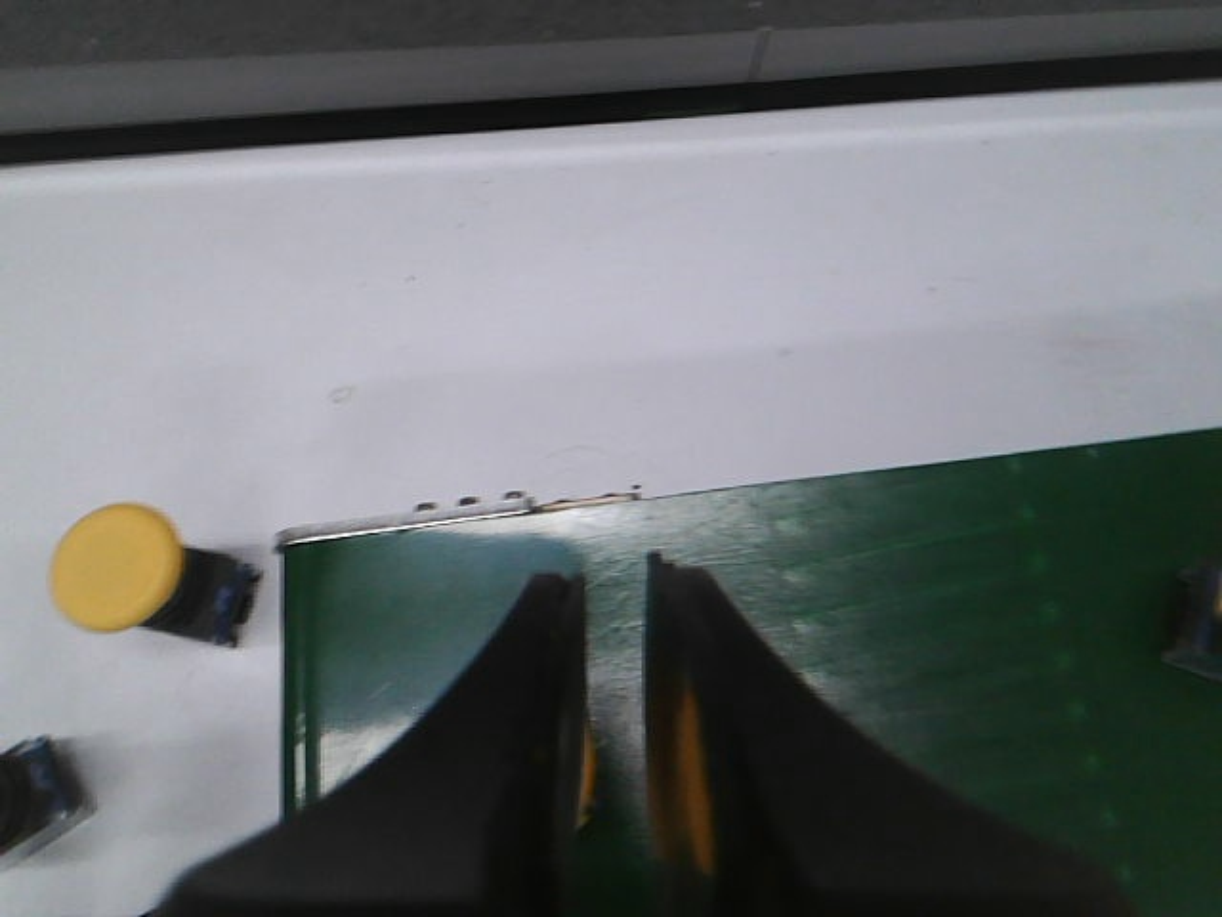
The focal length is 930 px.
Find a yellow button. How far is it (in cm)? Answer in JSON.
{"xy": [117, 568], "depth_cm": 27.7}
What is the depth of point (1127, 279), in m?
0.395
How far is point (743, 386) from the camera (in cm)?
37.8
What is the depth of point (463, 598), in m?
0.281
